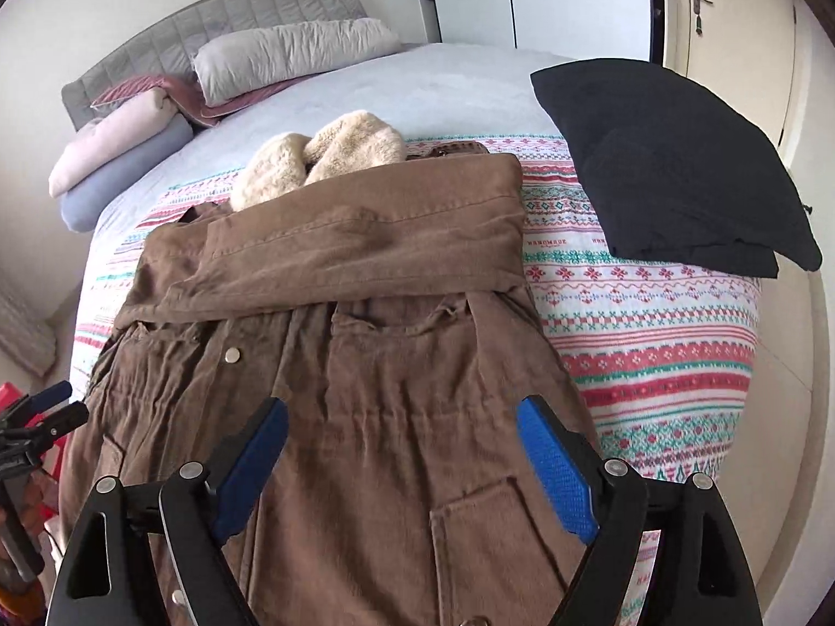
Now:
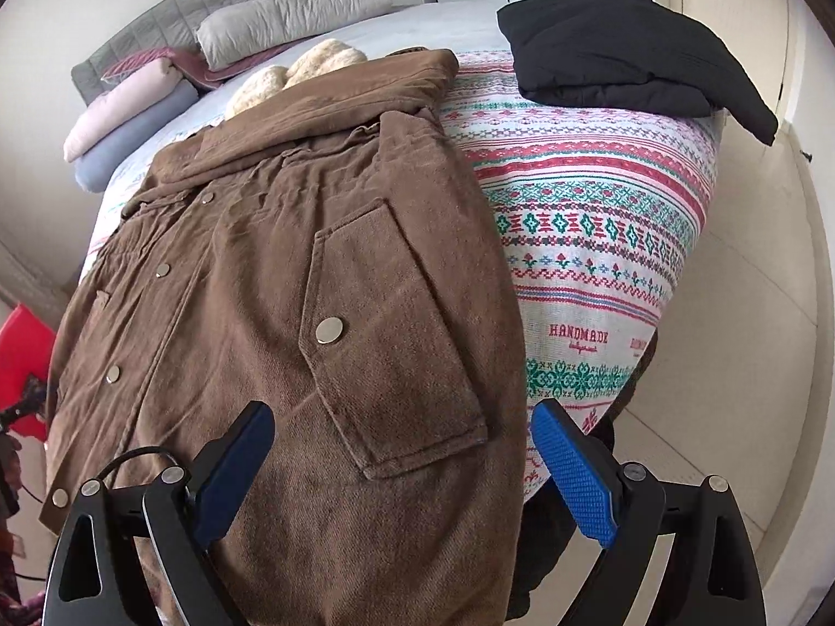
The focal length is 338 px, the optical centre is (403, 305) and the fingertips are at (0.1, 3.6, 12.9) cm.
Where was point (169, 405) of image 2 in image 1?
out of view
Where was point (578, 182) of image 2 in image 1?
[677, 421]
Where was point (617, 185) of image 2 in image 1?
[706, 416]
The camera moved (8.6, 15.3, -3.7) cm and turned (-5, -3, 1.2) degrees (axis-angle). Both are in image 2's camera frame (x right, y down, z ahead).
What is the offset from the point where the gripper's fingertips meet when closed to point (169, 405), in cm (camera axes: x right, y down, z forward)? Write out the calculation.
Match in image 1: out of view, so can't triangulate
Depth by eye ≈ 17.8 cm
Right of the camera ≈ -15.5 cm
Down from the camera ≈ 6.7 cm
From the fingertips = (right, down, depth) − fingertips = (-15.5, 6.7, 17.8) − (0.1, 3.6, 12.9) = (-15.6, 3.1, 4.9) cm
Between the fingers? no
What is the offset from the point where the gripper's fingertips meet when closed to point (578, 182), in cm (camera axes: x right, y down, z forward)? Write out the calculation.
Match in image 1: (677, 421)
Lens distortion: too large to triangulate
Depth by eye ≈ 20.7 cm
Right of the camera ≈ 12.6 cm
Down from the camera ≈ -8.8 cm
From the fingertips = (right, down, depth) − fingertips = (12.6, -8.8, 20.7) − (0.1, 3.6, 12.9) = (12.5, -12.4, 7.8) cm
Between the fingers? no
